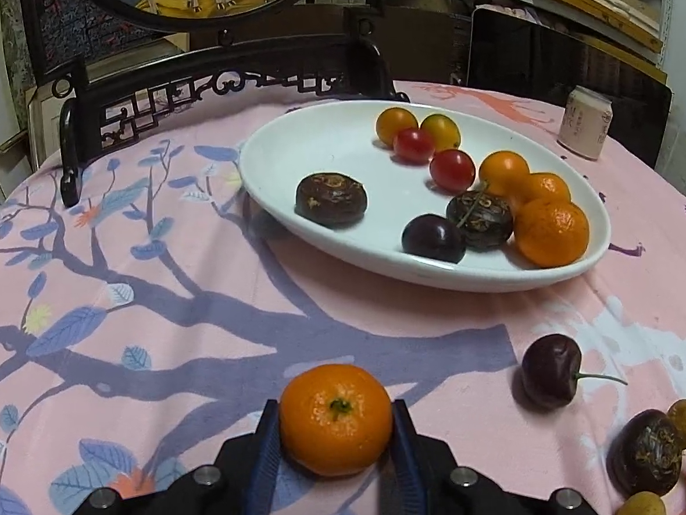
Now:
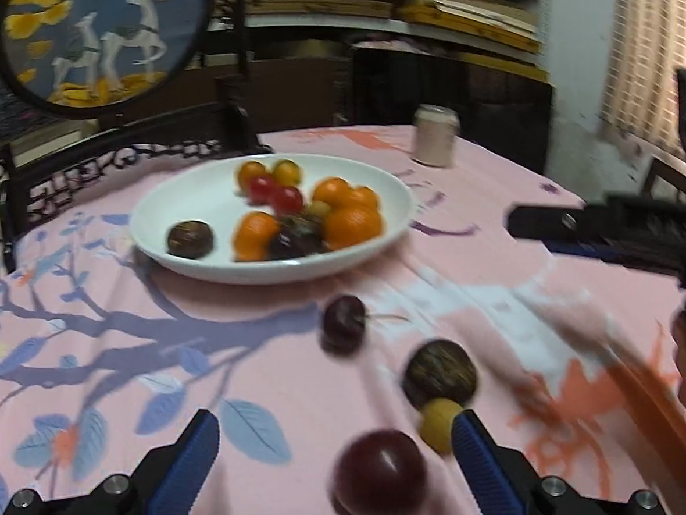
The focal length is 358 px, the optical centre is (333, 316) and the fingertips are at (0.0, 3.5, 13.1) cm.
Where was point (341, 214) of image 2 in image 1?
[539, 208]
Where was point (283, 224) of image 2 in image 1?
[464, 205]
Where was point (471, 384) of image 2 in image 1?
[676, 475]
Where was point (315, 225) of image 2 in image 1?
[503, 213]
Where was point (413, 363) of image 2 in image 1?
[633, 442]
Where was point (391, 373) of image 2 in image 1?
[594, 446]
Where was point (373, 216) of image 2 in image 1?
[579, 220]
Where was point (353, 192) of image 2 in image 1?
[541, 179]
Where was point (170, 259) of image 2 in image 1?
[304, 224]
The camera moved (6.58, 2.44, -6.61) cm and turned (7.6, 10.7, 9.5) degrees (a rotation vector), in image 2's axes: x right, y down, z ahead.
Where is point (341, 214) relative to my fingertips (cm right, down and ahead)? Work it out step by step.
In image 1: (539, 208)
Lens distortion: too large to triangulate
Estimated depth ≈ 24.9 cm
Right of the camera ≈ 0.5 cm
Down from the camera ≈ -7.3 cm
Offset = (right, down, depth) - fingertips = (0.5, -7.3, 24.9) - (0.0, 3.5, 13.1) = (0.5, -10.8, 11.8) cm
Is that point where the fingertips would close? no
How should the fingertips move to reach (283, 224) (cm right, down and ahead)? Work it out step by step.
In image 1: (464, 205)
Lens distortion: too large to triangulate
Estimated depth ≈ 26.3 cm
Right of the camera ≈ -3.8 cm
Down from the camera ≈ -7.0 cm
Offset = (right, down, depth) - fingertips = (-3.8, -7.0, 26.3) - (0.0, 3.5, 13.1) = (-3.8, -10.5, 13.2) cm
Is that point where the fingertips would close? no
